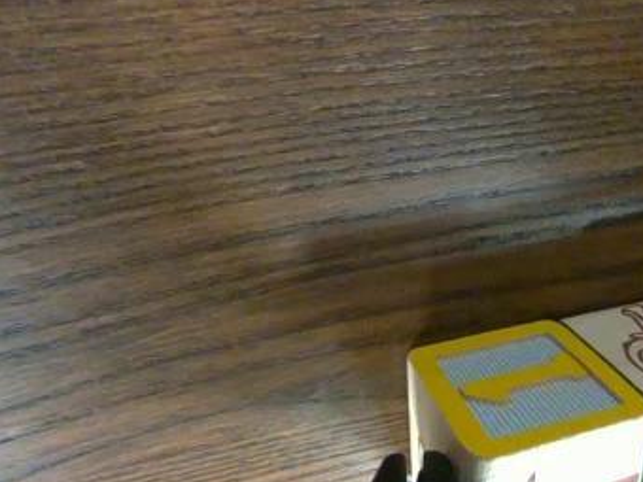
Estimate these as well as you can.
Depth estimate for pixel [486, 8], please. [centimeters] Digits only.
8.8

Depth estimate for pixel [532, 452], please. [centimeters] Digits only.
7.8

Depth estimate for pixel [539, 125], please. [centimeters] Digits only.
9.6

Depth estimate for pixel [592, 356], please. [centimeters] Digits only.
9.4

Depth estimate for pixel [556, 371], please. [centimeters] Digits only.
9.2

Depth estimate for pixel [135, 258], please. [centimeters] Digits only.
9.1

